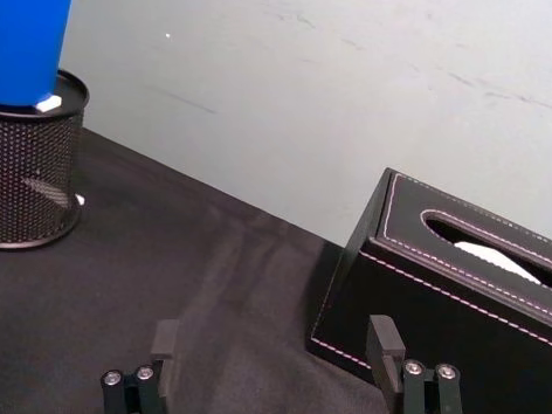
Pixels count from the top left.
A straight line from the surface at (96,53) to the surface at (455,338) would be 27.5 inches long.
A straight line from the surface at (350,128) to the surface at (377,273) would be 17.9 inches long.
Relative to the camera, the surface at (377,273) sits at a depth of 10.6 inches.
